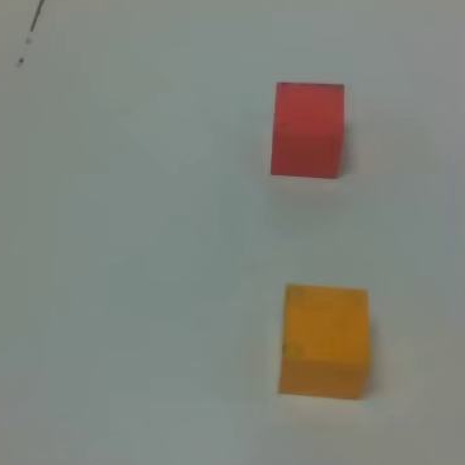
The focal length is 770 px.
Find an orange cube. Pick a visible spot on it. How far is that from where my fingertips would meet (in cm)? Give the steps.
Where the fingertips would meet: at (209, 428), depth ≈ 12.0 cm
Orange cube: at (327, 339), depth ≈ 35.7 cm
Ahead = object depth − fingertip depth = 35.7 − 12.0 = 23.7 cm
Right of the fingertips ≈ 5.9 cm
Down from the fingertips ≈ 1.8 cm
Total distance = √(ahead² + right² + down²) = √(23.7² + 5.9² + 1.8²) = 24.5 cm
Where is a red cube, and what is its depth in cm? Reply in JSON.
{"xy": [308, 127], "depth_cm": 43.9}
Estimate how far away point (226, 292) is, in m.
0.415
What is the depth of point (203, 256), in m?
0.430
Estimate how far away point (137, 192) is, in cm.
45.9
